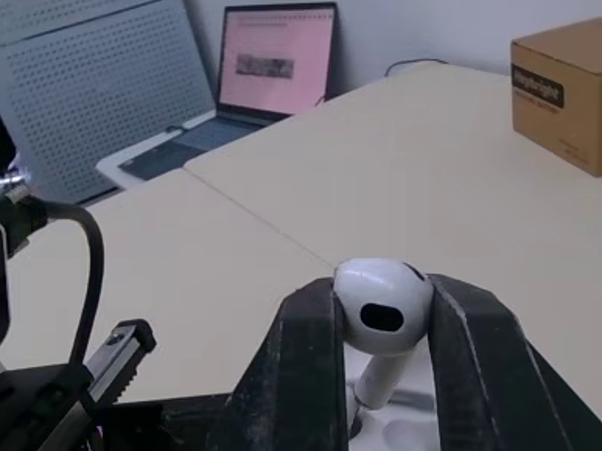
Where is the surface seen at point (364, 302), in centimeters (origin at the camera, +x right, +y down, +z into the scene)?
(1.0, 1.2, 9.3)

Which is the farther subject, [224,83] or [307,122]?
[224,83]

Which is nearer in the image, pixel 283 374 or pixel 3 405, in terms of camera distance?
pixel 283 374

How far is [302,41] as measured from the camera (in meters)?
1.050

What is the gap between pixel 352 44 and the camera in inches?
38.65

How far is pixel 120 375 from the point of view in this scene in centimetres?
18.0

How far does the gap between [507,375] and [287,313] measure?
0.098 ft

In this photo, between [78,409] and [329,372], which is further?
[78,409]

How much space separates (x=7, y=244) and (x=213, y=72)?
129.5 cm

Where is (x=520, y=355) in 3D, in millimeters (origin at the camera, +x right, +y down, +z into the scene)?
(26, 16, 71)

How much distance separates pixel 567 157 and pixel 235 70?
83.7 cm

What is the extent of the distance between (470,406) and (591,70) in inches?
18.68

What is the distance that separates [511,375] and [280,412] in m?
0.027

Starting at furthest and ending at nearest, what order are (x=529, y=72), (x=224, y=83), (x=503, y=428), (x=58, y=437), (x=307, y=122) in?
1. (x=224, y=83)
2. (x=307, y=122)
3. (x=529, y=72)
4. (x=58, y=437)
5. (x=503, y=428)

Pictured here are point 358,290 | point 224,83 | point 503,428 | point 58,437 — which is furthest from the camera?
point 224,83

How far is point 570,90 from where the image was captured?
1.640 ft

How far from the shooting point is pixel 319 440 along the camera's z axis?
6.1 centimetres

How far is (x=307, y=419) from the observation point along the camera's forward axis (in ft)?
0.209

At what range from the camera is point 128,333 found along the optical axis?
0.623 ft

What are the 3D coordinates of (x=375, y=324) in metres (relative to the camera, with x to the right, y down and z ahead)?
(0.012, 0.016, 0.096)

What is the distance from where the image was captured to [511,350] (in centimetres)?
7.2

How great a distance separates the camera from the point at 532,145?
59.1 centimetres
